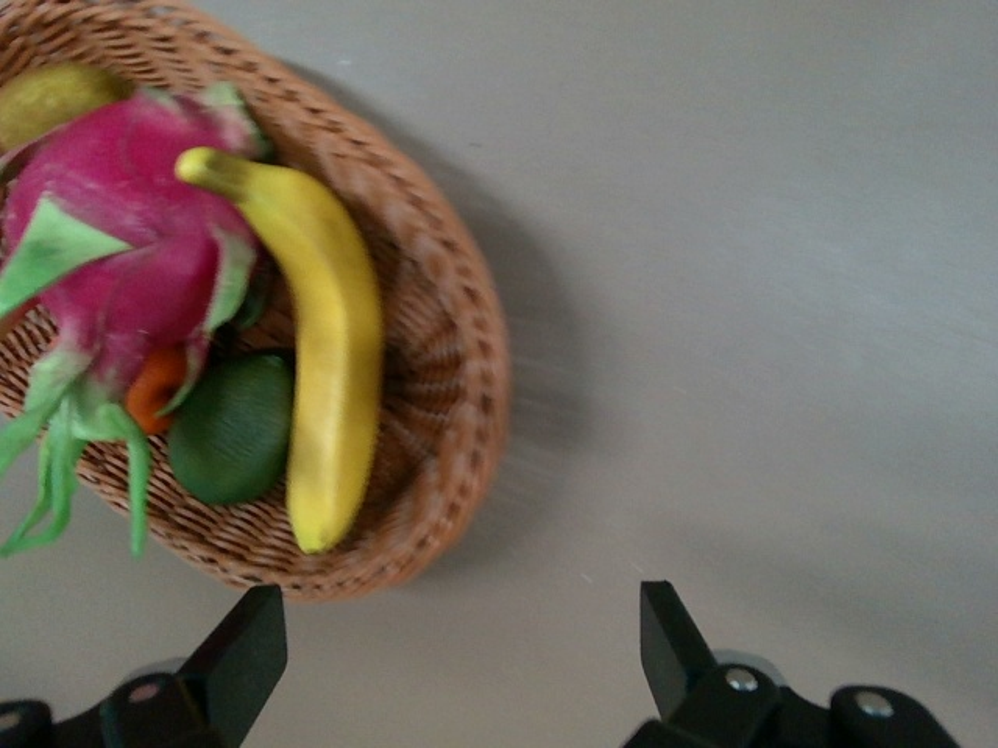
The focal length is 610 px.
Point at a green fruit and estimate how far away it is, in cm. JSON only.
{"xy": [230, 432], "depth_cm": 29.4}
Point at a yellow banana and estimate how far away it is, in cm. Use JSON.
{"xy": [297, 217], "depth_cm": 26.7}
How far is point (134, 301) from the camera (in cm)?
25.4
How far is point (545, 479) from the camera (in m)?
0.340
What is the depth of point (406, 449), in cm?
33.4
